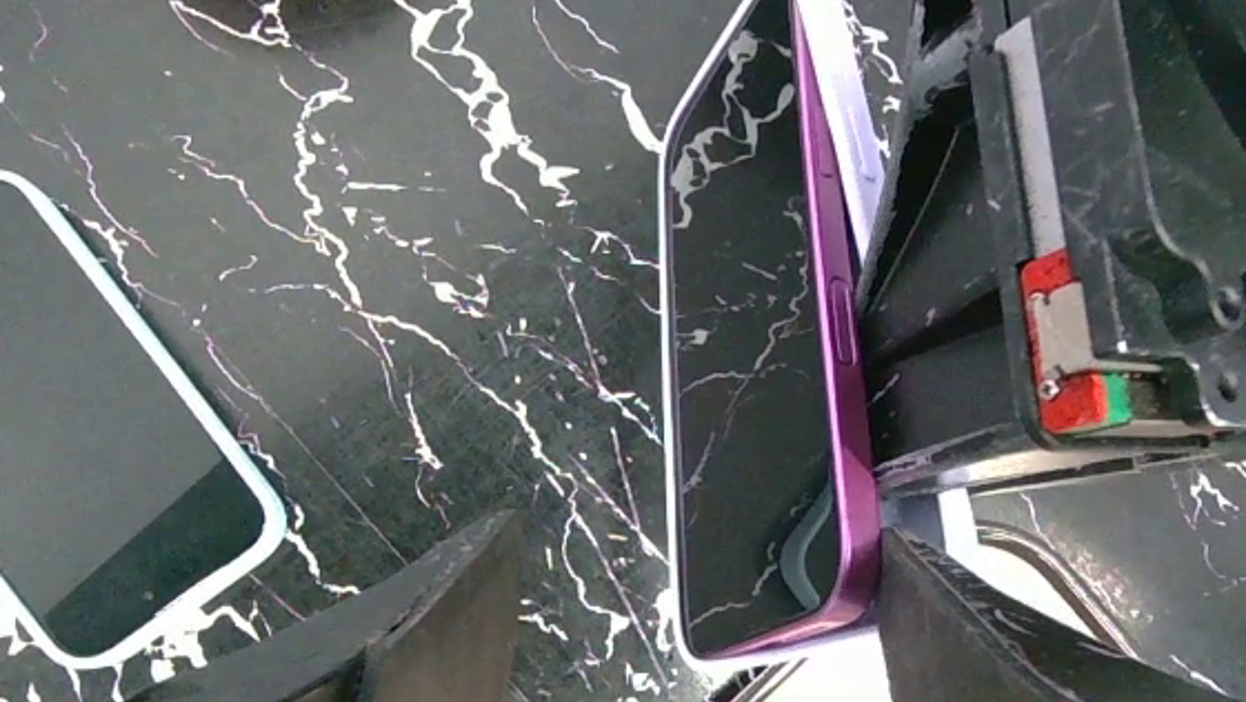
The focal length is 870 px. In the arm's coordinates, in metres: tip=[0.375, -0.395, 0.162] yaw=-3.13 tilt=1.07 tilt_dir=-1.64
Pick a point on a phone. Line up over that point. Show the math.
Phone: at (771, 498)
Where the gripper would land: (675, 560)
Gap right in the picture ≈ 0.014 m
Gap up in the picture ≈ 0.010 m
Picture right, in the arm's axes = (cos(yaw), sin(yaw)) = (cos(-3.13), sin(-3.13)) = (-1.000, -0.012)
Picture up, in the arm's axes = (-sin(yaw), cos(yaw)) = (0.012, -1.000)
Move = gap right × picture right + gap up × picture up = 0.014 × (-1.000, -0.012) + 0.010 × (0.012, -1.000) = (-0.014, -0.010) m
Goal = tip + move = (0.375, -0.395) + (-0.014, -0.010) = (0.361, -0.405) m
Length of the move = √((-0.014)² + (-0.010)²) = 0.017 m
Lined up to begin with (within 0.02 m)? 0.017 < 0.02, so yes
